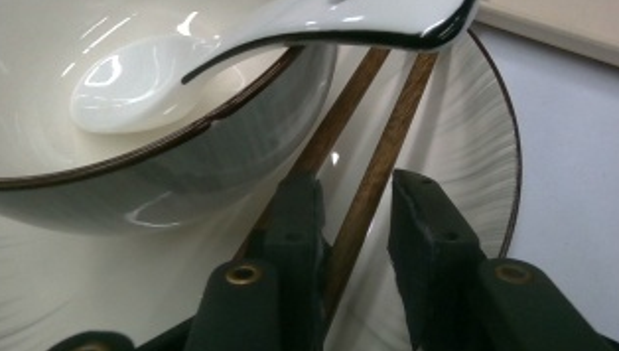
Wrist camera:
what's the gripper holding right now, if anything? nothing
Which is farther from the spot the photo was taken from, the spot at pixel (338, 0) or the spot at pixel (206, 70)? The spot at pixel (206, 70).
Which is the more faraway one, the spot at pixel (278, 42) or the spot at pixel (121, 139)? The spot at pixel (121, 139).
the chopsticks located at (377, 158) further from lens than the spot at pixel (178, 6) No.
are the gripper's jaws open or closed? the gripper is open.
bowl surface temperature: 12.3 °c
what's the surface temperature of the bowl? the bowl's surface temperature is 12.3 °c.
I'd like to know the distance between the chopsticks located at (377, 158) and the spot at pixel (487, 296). About 6.3 cm.
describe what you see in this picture dark gripper jaws are over a pale plate with two brown wooden chopsticks on it, next to a grey bowl with a brown rim and a white spoon with a black edge.
